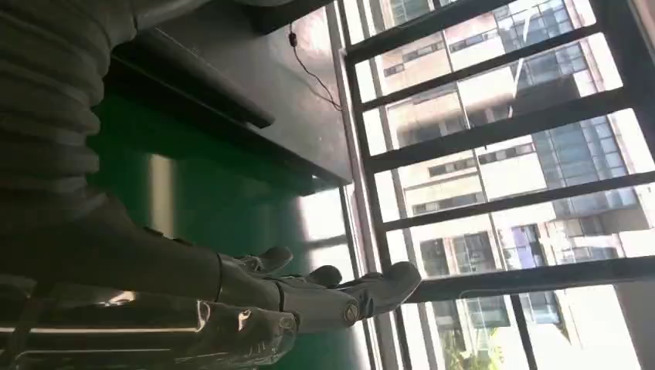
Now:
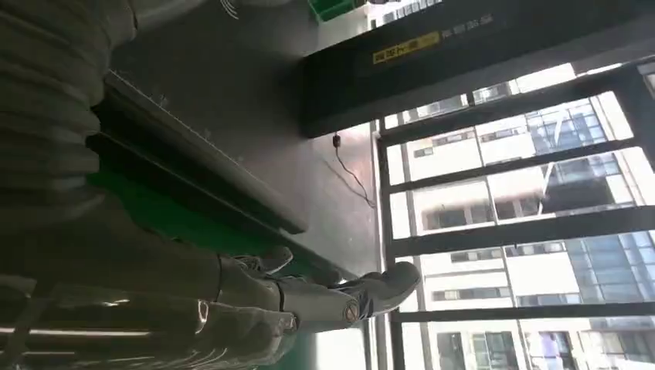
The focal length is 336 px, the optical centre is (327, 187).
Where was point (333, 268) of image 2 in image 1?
[306, 165]
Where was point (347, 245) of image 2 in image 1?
[318, 145]
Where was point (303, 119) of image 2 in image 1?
[256, 17]
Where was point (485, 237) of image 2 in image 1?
[460, 147]
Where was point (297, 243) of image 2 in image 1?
[267, 138]
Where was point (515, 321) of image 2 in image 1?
[488, 218]
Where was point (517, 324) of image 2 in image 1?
[491, 222]
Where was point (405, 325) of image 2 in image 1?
[389, 233]
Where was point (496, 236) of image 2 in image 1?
[470, 144]
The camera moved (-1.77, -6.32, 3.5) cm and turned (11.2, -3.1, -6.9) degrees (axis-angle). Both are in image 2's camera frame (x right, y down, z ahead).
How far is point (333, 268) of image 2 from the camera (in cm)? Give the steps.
In image 1: (306, 165)
Lens distortion: small
Without the rotation = (306, 165) rotated by (-11.2, 3.1, 6.9) degrees = (323, 230)
Disparity in y = 230 - 268 = -38 px
Pixels from centre = 230 - 187 = 43 px
Depth = (focal length × move down - pixels from centre × move ahead) / disparity = (336 × (-6.32) - 43 × 3.5) / (-38) = (-2123.52 - 150.5) / (-38) = -2274.02 / (-38) = 59.8 cm
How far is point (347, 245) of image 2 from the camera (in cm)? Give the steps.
In image 1: (318, 145)
Lens distortion: small
Without the rotation = (318, 145) rotated by (-11.2, 3.1, 6.9) degrees = (337, 211)
Disparity in y = 211 - 245 = -34 px
Pixels from centre = 211 - 187 = 24 px
Depth = (focal length × move down - pixels from centre × move ahead) / disparity = (336 × (-6.32) - 24 × 3.5) / (-34) = (-2123.52 - 84) / (-34) = -2207.52 / (-34) = 64.9 cm
